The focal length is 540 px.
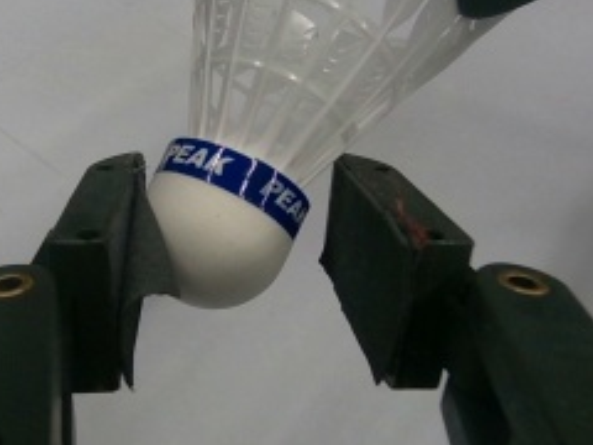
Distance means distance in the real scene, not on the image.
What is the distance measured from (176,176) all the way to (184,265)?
1.7 cm

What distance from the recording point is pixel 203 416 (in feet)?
0.589

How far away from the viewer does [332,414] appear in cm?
19.4

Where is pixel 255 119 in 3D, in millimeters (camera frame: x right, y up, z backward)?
(-8, 18, -97)

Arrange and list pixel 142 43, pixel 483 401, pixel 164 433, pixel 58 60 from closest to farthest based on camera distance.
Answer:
pixel 483 401
pixel 164 433
pixel 58 60
pixel 142 43

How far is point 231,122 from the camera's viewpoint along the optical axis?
0.098 meters

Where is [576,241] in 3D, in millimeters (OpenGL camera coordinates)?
(133, -9, -282)

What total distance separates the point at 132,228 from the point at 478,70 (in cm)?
31.1

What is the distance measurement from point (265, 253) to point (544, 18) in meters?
0.390

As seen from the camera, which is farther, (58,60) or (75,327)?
(58,60)

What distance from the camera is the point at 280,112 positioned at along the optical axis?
0.316ft

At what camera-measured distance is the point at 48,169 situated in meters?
0.223

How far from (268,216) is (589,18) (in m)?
0.417

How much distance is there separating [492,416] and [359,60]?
0.058 meters

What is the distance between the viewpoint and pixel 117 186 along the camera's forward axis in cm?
9.4

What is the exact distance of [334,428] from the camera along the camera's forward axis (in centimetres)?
19.1

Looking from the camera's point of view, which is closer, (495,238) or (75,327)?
(75,327)

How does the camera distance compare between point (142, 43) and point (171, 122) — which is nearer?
point (171, 122)

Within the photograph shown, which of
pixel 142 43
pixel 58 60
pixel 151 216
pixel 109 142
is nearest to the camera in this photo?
pixel 151 216

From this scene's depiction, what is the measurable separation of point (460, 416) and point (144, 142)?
20.4 centimetres

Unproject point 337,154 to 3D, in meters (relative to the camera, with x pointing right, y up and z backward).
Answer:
(0.007, 0.013, -0.105)

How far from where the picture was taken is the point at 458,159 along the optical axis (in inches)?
11.73

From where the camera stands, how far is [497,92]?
0.345 metres
